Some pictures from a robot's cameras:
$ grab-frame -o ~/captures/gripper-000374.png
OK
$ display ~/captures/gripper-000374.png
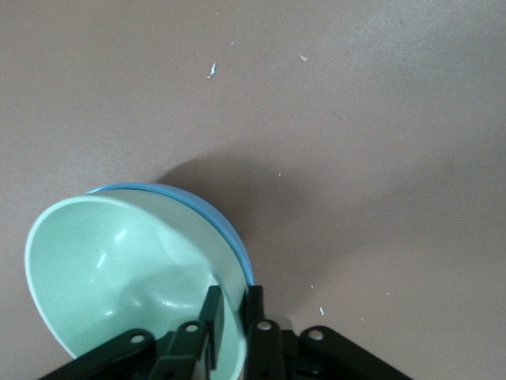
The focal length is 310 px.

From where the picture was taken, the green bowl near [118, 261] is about 20.1cm away.
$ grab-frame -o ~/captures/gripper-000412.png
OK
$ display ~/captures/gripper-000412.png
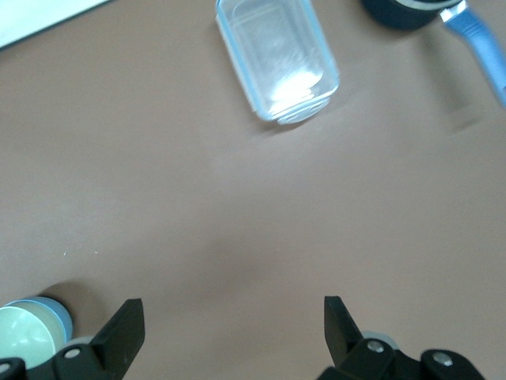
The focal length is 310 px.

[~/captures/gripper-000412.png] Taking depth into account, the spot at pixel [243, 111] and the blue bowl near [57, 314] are 47.9cm apart.
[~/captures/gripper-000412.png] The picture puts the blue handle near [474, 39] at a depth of 43.6cm.
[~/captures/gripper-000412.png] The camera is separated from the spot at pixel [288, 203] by 54.7cm.
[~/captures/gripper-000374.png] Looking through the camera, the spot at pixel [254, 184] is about 20.6cm away.
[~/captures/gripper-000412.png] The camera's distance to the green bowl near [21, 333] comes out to 50.6cm.
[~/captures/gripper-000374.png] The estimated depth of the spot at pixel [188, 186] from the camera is 21.2cm.
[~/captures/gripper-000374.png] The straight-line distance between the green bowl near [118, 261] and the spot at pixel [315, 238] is 13.2cm.
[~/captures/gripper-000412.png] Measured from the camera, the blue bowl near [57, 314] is 52.7cm away.
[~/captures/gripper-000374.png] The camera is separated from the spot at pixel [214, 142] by 20.3cm.
